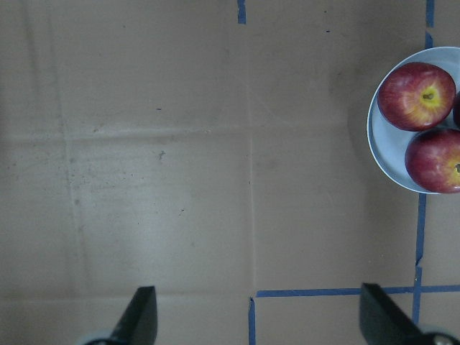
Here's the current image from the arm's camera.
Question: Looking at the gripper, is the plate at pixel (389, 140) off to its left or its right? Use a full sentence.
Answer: With respect to the fingers, the plate at pixel (389, 140) is located on the right.

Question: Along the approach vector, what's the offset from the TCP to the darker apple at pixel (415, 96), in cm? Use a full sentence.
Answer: In the pointing direction, the distance still to close between the jaws and the darker apple at pixel (415, 96) is 21.7 cm.

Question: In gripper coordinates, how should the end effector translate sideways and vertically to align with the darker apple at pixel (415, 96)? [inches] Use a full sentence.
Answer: The alignment correction needed for the darker apple at pixel (415, 96) in the gripper frame is 7.3 in right and 4.7 in up.

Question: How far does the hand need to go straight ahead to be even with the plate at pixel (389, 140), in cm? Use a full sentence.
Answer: The axial distance from the jaws to the plate at pixel (389, 140) is 27.9 cm.

